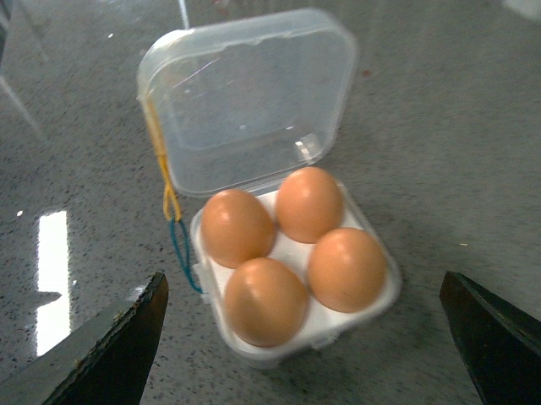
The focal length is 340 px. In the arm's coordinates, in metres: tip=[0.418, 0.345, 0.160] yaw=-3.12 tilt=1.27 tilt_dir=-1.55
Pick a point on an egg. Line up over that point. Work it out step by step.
Egg: at (265, 297)
Going straight down, the gripper lands at: (283, 386)
Offset right in the picture ~ -0.010 m
Offset up in the picture ~ 0.023 m
Picture right, in the arm's axes = (cos(yaw), sin(yaw)) = (cos(-3.12), sin(-3.12)) = (-1.000, -0.022)
Picture up, in the arm's axes = (-sin(yaw), cos(yaw)) = (0.022, -1.000)
Move = offset right * picture right + offset up * picture up = -0.010 * (-1.000, -0.022) + 0.023 * (0.022, -1.000) = (0.011, -0.023) m
Target = tip + move = (0.418, 0.345) + (0.011, -0.023) = (0.429, 0.322) m
Length of the move = sqrt(0.011**2 + (-0.023)**2) = 0.025 m
Lined up to begin with (within 0.02 m)? 0.025 >= 0.02, so no
